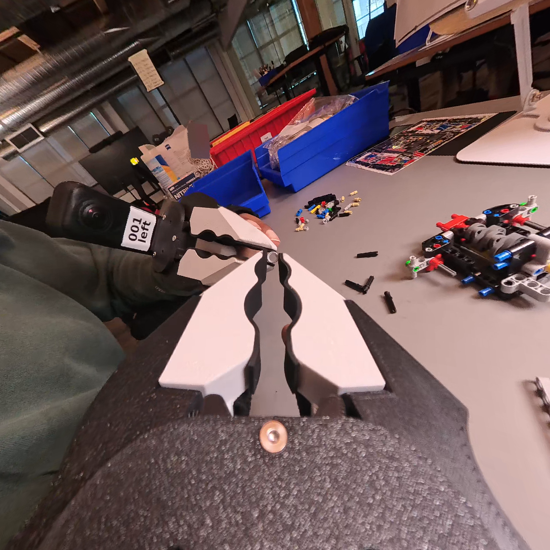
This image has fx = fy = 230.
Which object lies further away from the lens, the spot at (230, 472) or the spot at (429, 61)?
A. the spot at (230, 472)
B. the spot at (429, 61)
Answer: B
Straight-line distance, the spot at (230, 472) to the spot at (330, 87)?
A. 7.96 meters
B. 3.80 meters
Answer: B
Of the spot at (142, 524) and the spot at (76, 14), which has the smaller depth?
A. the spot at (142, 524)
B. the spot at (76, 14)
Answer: A
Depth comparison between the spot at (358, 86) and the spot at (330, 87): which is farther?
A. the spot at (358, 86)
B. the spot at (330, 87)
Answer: A
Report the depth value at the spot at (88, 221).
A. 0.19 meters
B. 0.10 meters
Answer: A
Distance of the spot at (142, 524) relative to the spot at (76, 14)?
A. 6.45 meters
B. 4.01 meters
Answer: A
